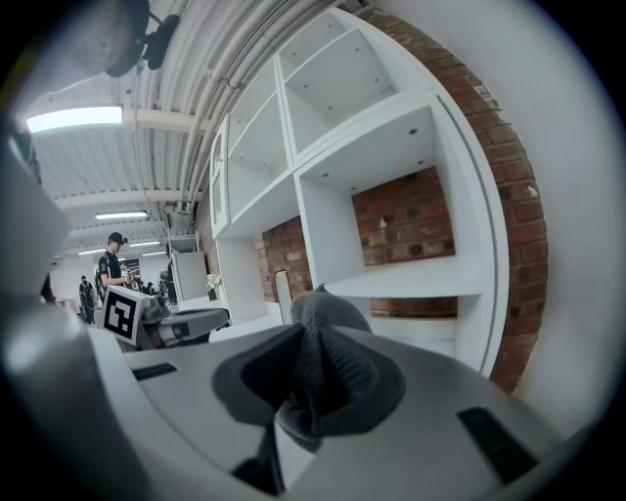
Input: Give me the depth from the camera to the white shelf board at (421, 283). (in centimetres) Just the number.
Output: 18.1
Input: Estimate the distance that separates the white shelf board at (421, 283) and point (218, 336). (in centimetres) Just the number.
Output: 87.7
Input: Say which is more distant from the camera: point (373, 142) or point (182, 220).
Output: point (182, 220)
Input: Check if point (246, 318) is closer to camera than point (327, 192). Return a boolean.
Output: false
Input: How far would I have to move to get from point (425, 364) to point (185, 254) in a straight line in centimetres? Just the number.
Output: 302.1
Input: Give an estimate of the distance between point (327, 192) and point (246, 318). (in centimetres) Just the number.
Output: 83.9
